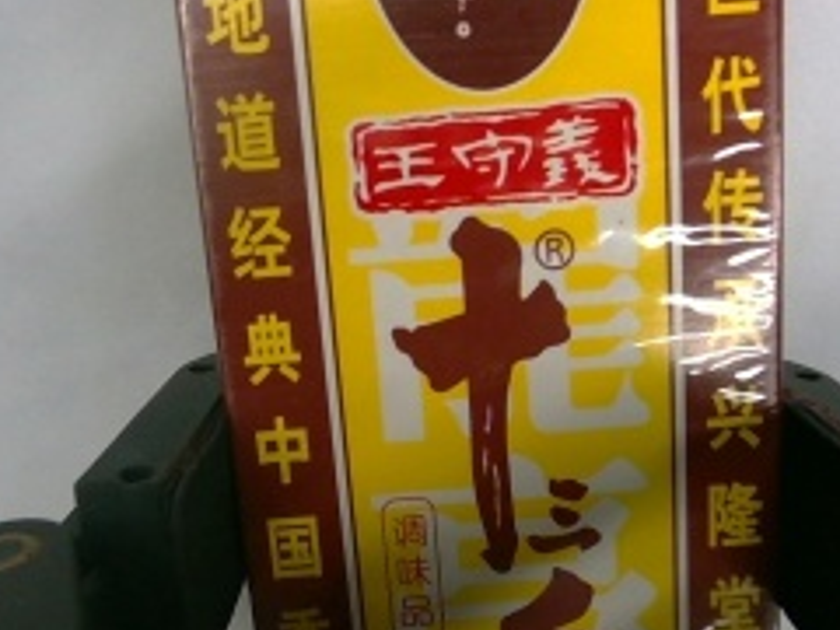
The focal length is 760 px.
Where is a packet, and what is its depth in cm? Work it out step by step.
Location: (488, 155)
Edge pixels: (222, 356), (775, 356)
Span in pixels = 775 - 222 = 553 px
True span ≈ 5.3 cm
Depth = focal length * true span / span in pixels = 760 * 5.3 / 553 = 7.3 cm
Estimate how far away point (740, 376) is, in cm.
7.2
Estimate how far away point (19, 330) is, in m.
0.108
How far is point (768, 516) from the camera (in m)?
0.077
